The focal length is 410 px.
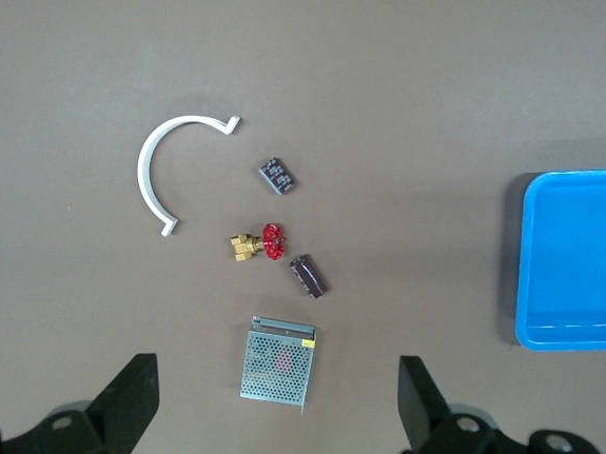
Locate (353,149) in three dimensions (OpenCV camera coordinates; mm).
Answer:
(72, -111, 581)

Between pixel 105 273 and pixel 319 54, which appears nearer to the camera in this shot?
pixel 319 54

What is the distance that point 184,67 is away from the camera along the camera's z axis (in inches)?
22.23

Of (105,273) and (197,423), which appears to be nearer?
(105,273)

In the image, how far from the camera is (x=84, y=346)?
2.131 ft

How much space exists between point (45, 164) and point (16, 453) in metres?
0.600

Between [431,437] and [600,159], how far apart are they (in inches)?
24.88

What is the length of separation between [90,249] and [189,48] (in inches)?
13.03

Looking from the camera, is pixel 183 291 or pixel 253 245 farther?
pixel 183 291

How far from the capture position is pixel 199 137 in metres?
0.583

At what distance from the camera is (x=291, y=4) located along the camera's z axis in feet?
1.791

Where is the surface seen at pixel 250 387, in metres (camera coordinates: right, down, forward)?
(-0.079, 0.241, 0.614)

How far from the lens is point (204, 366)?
0.652 metres

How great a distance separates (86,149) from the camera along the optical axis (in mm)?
590

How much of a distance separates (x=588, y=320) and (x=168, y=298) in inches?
25.38

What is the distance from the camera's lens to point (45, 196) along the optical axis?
605 millimetres

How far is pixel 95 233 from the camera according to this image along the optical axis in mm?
614

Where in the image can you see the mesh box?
(278,364)
